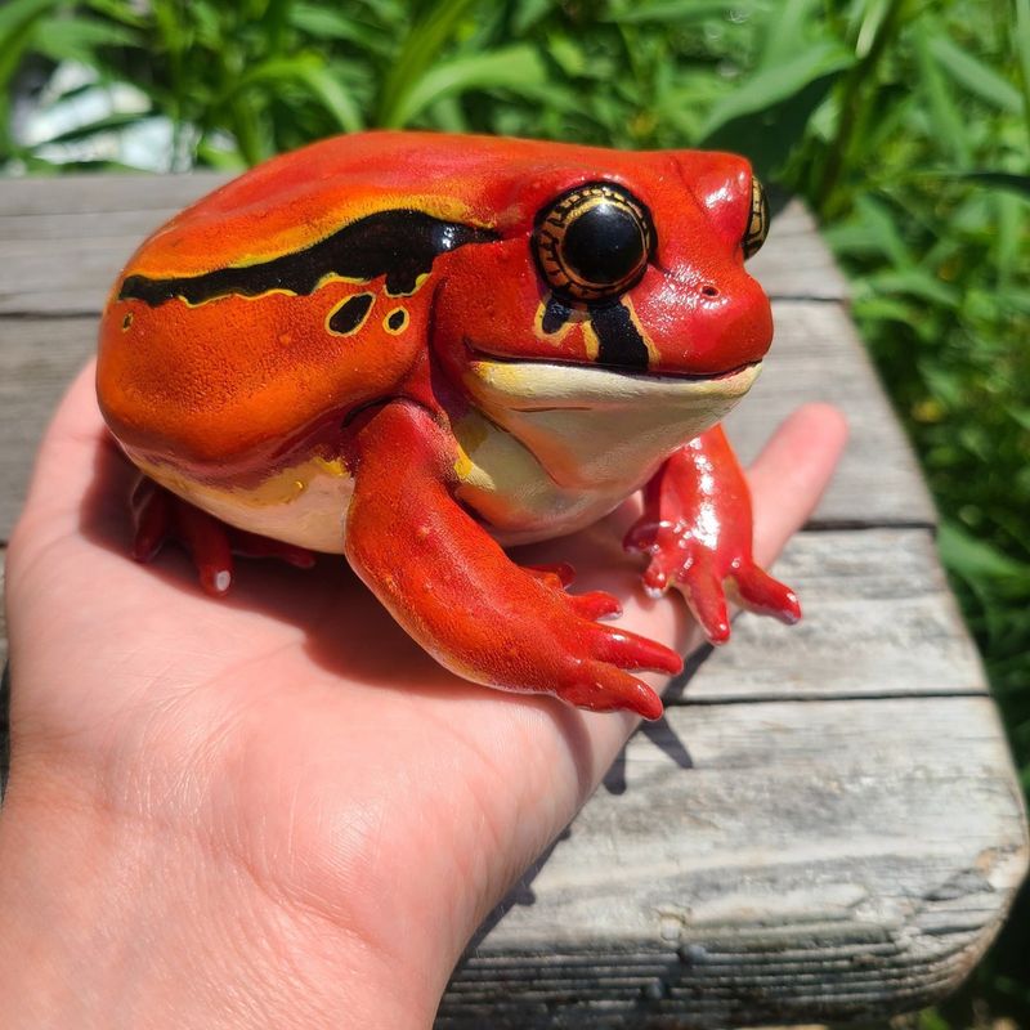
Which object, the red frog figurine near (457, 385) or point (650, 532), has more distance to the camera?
I think point (650, 532).
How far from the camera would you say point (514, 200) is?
Maybe 23.5 cm.
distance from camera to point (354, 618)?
It's 28.2 cm away.
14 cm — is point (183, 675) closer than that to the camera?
No.
